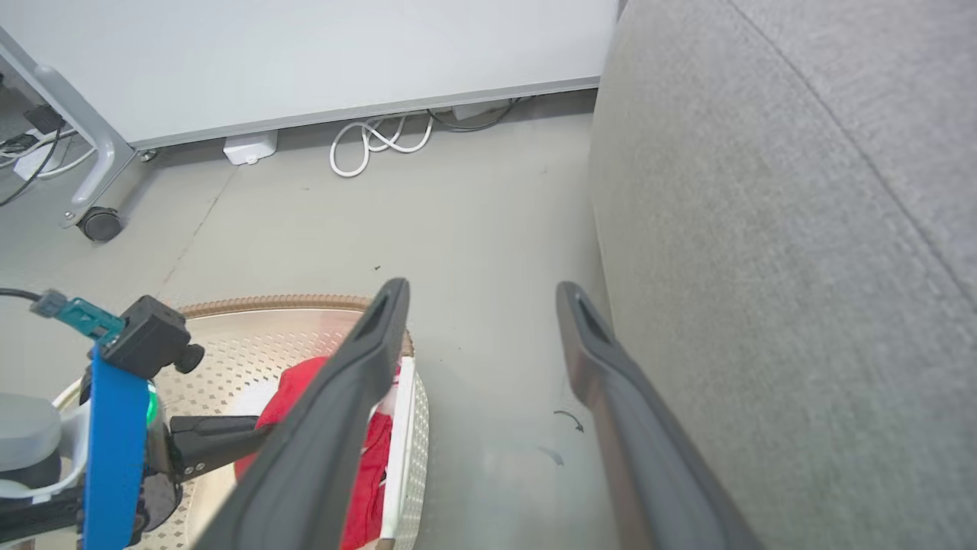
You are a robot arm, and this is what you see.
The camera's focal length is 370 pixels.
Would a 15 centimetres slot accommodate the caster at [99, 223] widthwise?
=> Yes.
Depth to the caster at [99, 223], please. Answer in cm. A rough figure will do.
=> 63 centimetres.
